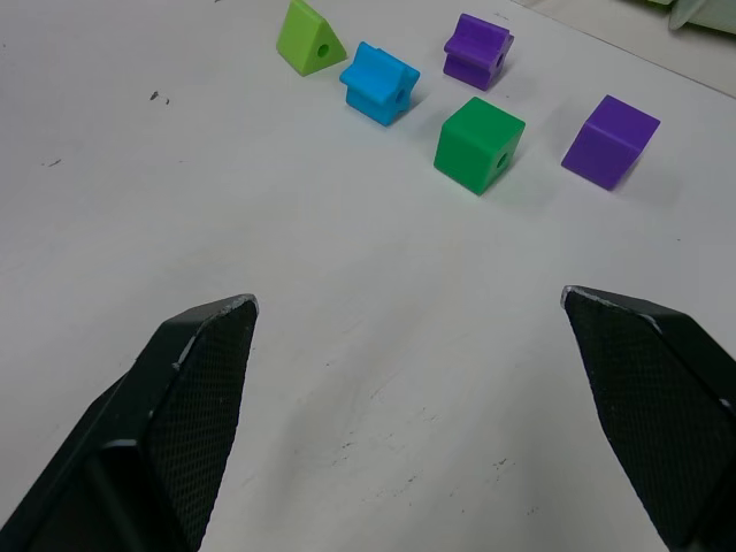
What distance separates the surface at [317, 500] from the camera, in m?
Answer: About 0.142m.
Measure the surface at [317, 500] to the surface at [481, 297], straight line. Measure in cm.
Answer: About 9.7cm.
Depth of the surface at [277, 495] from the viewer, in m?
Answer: About 0.142m.
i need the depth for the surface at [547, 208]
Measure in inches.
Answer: About 8.4in.
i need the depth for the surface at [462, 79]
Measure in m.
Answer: About 0.263m.
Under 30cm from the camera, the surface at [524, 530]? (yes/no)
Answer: Yes.
